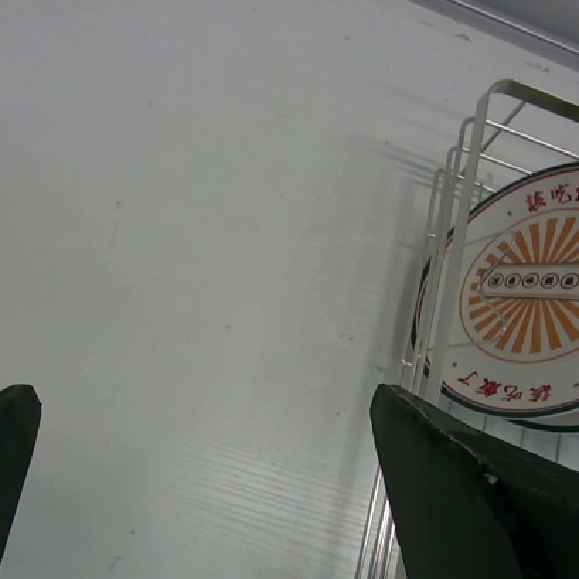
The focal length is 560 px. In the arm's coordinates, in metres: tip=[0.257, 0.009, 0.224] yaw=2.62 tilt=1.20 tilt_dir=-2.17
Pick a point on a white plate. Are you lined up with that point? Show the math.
White plate: at (564, 320)
Going straight down, the gripper lands at: (150, 465)
Gap right in the picture ~ 0.236 m
Gap up in the picture ~ 0.077 m
Picture right, in the arm's axes = (cos(yaw), sin(yaw)) = (cos(2.62), sin(2.62)) = (-0.867, 0.498)
Picture up, in the arm's axes = (-sin(yaw), cos(yaw)) = (-0.498, -0.867)
Move = gap right * picture right + gap up * picture up = 0.236 * (-0.867, 0.498) + 0.077 * (-0.498, -0.867) = (-0.243, 0.051) m
Target = tip + move = (0.257, 0.009) + (-0.243, 0.051) = (0.014, 0.060) m
Length of the move = sqrt((-0.243)**2 + 0.051**2) = 0.248 m
Lined up (within 0.02 m)? 0.248 >= 0.02, so no
